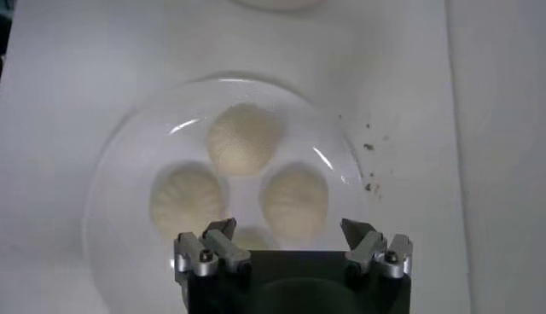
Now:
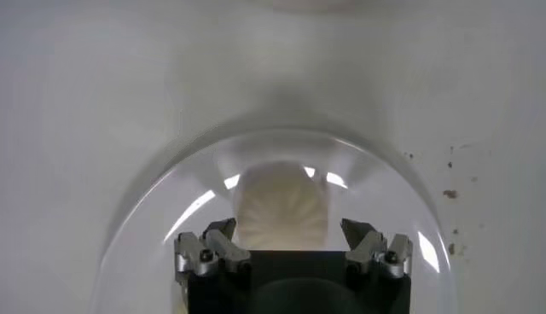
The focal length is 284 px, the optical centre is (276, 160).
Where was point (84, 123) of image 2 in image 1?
[97, 65]
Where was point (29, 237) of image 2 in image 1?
[39, 143]
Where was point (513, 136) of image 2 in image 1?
[413, 112]
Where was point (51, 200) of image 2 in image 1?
[62, 117]
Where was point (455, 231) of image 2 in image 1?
[372, 174]
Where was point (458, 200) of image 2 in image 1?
[375, 153]
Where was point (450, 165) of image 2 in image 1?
[368, 126]
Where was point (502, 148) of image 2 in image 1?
[406, 119]
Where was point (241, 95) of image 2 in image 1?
[217, 59]
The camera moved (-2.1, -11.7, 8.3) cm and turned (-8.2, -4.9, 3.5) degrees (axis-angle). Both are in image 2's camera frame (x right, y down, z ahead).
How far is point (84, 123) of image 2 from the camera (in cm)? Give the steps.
In image 1: (97, 65)
Lens distortion: small
With the camera's turn undone = (97, 65) rotated by (8.2, 4.9, -3.5) degrees = (114, 34)
Parallax in y = 34 - 123 = -89 px
Pixels from centre = 34 - 160 = -126 px
Depth = (focal length * move down - pixels from centre * move ahead) / parallax = (284 * (-11.7) - (-126) * 8.3) / (-89) = (-3322.8 - (-1045.8)) / (-89) = -2277 / (-89) = 25.6 cm
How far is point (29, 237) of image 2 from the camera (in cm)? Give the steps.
In image 1: (39, 143)
Lens distortion: small
With the camera's turn undone = (39, 143) rotated by (8.2, 4.9, -3.5) degrees = (73, 117)
Parallax in y = 117 - 237 = -120 px
Pixels from centre = 117 - 160 = -43 px
Depth = (focal length * move down - pixels from centre * move ahead) / parallax = (284 * (-11.7) - (-43) * 8.3) / (-120) = (-3322.8 - (-356.9)) / (-120) = -2965.9 / (-120) = 24.7 cm
